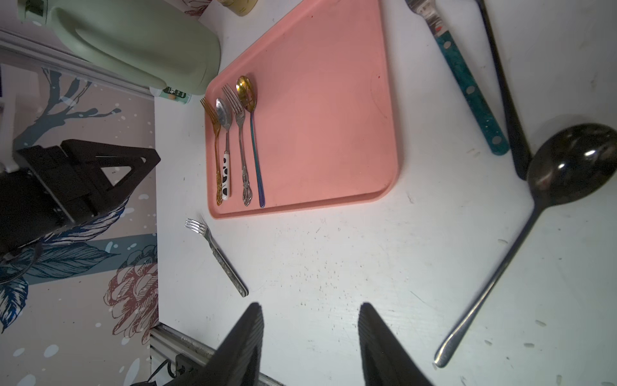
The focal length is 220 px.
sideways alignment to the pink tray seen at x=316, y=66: Right by 0.7 cm.
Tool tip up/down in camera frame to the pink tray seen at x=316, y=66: Up.
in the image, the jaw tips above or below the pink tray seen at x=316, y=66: Below.
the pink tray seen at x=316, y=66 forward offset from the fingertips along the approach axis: 27.7 cm.
